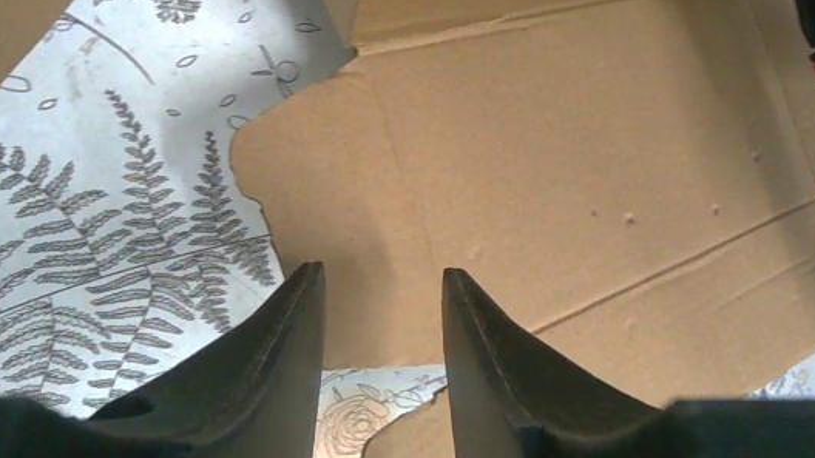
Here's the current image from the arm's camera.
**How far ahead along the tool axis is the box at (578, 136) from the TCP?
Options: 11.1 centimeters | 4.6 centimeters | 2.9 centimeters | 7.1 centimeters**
7.1 centimeters

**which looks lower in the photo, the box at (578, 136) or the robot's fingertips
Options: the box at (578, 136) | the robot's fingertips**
the robot's fingertips

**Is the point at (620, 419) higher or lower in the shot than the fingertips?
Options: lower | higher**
lower

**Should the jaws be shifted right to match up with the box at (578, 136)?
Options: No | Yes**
Yes

